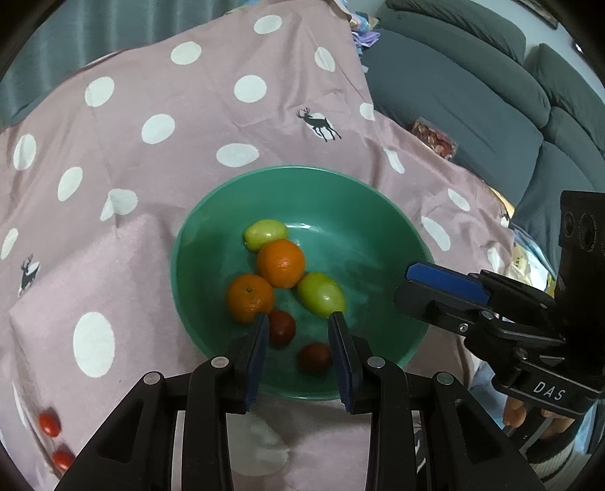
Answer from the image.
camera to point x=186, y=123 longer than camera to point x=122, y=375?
Yes
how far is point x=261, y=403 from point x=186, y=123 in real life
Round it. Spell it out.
Forty-six centimetres
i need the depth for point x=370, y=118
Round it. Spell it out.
Forty-nine centimetres
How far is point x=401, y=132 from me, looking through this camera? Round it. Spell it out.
Forty-eight centimetres
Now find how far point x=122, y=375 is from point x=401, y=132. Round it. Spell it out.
Sixty-nine centimetres
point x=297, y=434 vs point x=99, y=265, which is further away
Point x=99, y=265
